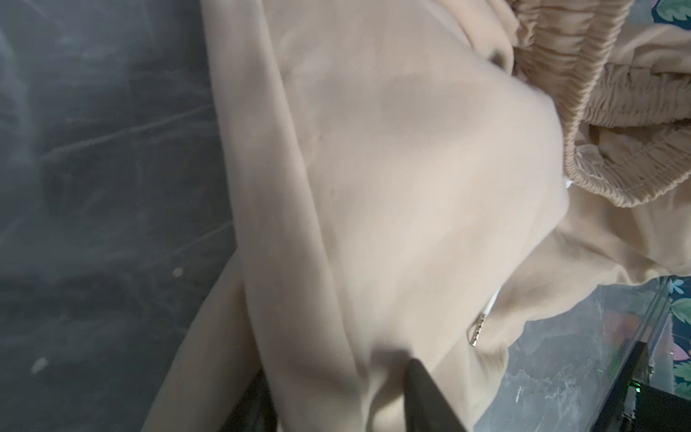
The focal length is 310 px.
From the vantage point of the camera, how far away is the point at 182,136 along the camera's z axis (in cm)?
10.4

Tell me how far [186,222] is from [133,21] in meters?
0.062

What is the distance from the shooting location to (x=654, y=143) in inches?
7.29

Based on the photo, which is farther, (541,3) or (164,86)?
(541,3)

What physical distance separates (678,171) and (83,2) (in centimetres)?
27.9

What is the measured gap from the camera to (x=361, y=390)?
87 millimetres

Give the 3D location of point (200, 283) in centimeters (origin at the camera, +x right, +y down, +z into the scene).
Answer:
(-5.2, 2.2, 11.1)

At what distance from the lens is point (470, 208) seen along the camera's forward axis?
9.4 cm

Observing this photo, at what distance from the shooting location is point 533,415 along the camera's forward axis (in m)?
0.276

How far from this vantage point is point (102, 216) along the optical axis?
94mm

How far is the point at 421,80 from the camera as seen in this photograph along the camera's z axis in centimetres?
8.4

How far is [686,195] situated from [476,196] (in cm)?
19.4

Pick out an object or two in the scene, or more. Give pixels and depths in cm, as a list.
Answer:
- beige cloth (399,159): 8.0 cm

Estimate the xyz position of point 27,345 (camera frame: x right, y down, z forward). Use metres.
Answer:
(-0.088, 0.033, 0.086)

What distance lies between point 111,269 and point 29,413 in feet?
0.130

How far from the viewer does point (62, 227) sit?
0.089m

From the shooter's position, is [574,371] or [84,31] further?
[574,371]

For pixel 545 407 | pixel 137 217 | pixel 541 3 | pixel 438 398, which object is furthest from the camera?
pixel 545 407
